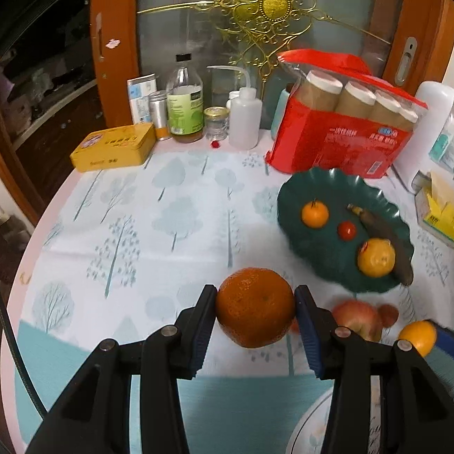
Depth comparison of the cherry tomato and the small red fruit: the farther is the cherry tomato.
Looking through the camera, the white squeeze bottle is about 14.5 inches away.
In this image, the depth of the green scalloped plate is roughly 12.6 inches.
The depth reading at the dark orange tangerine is 4.0 inches.
